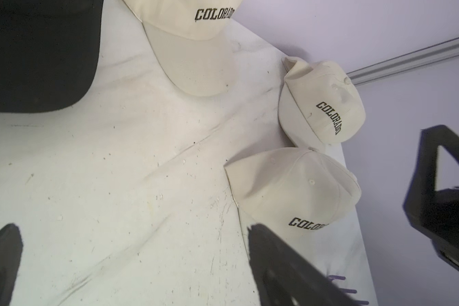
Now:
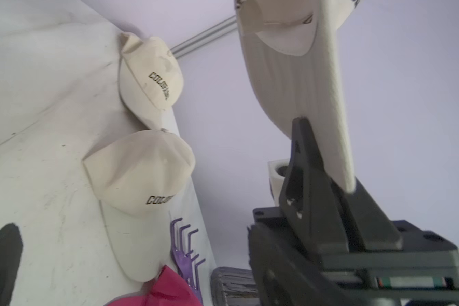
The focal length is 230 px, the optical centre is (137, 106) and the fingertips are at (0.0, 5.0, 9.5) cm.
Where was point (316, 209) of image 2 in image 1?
out of view
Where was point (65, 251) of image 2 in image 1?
[222, 249]
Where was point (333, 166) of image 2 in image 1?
out of view
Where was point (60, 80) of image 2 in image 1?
[227, 103]
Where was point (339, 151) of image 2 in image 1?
out of view
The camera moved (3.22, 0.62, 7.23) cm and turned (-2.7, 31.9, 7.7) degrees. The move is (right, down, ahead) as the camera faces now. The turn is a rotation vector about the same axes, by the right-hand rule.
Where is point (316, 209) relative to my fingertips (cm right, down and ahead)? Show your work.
Same point in image 1: out of view, so can't triangulate
Depth by eye ≈ 14.8 cm
Right of the camera ≈ 11.6 cm
Down from the camera ≈ 6.2 cm
Offset = (right, down, depth) − fingertips = (11.6, 6.2, 14.8) − (0.0, 5.0, 9.5) = (11.6, 1.2, 5.3) cm
Is that point where the fingertips would close? no
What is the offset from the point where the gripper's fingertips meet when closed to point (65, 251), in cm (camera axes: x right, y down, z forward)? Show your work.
Same point in image 1: (222, 249)
Lens distortion: small
Without the rotation = (222, 249) rotated by (2.7, -31.9, -7.7) degrees = (106, 223)
Disparity in x = 106 − 65 = 41 px
Pixels from centre = 106 − 137 = -31 px
Depth = (focal length × move right − pixels from centre × move ahead) / disparity = (230 × 3.22 − (-31) × 7.23) / 41 = (740.6 − (-224.13)) / 41 = 964.73 / 41 = 23.5 cm
Right of the camera ≈ -7.3 cm
Down from the camera ≈ 13.9 cm
Offset = (right, down, depth) − fingertips = (-7.3, 13.9, 23.5) − (0.0, 5.0, 9.5) = (-7.3, 8.9, 14.0) cm
Is that point where the fingertips would close? no
